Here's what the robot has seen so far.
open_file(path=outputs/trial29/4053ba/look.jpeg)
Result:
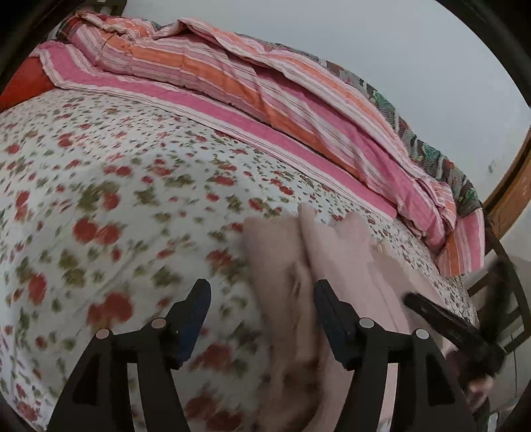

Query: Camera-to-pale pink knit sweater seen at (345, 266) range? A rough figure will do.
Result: 0.18 m
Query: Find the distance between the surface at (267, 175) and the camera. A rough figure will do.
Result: 0.31 m
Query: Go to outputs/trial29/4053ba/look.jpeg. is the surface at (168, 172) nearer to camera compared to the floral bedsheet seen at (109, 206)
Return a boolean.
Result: false
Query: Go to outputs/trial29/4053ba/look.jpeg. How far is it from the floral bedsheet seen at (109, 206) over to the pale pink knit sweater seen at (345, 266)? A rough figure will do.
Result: 0.22 m
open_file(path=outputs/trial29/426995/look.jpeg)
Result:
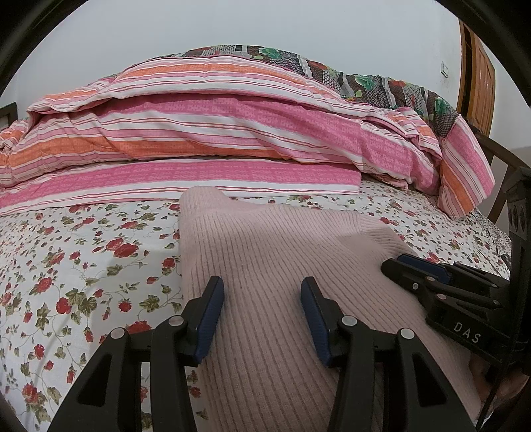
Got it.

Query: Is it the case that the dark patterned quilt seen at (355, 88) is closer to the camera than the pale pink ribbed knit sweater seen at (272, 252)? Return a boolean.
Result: false
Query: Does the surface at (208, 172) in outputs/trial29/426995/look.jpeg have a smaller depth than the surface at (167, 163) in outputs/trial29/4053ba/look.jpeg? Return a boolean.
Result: false
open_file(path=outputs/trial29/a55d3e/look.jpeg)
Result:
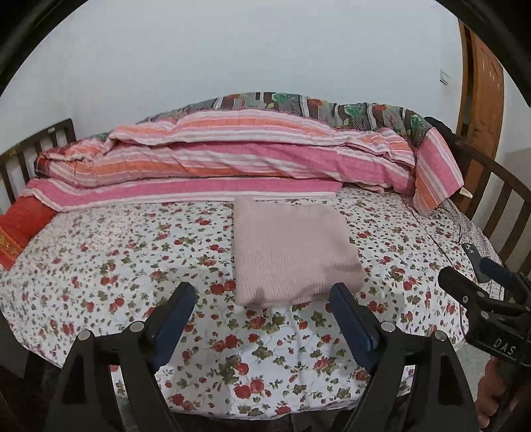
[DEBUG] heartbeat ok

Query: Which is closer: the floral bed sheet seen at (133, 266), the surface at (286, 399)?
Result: the surface at (286, 399)
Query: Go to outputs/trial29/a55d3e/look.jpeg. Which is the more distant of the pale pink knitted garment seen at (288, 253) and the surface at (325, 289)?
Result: the pale pink knitted garment seen at (288, 253)
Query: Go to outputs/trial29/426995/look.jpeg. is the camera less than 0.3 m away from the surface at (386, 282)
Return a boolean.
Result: true
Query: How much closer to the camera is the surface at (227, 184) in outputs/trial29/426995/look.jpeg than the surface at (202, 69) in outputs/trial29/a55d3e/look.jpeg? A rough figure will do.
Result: 0.30 m
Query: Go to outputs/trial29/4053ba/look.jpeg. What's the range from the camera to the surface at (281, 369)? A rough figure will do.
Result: 0.11 m
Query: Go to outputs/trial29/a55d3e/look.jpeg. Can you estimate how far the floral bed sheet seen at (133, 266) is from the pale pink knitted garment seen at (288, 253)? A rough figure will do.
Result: 0.29 m
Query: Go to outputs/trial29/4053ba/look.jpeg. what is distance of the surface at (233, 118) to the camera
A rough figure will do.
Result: 0.38 m
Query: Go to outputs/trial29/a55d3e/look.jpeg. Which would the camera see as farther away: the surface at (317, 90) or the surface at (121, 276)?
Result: the surface at (317, 90)
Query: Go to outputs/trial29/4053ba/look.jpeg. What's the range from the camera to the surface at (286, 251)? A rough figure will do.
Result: 0.16 m
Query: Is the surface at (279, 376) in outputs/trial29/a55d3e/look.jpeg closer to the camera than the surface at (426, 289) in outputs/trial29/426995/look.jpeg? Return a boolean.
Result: false
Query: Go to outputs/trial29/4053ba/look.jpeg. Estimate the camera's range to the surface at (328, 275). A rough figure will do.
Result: 0.15 m
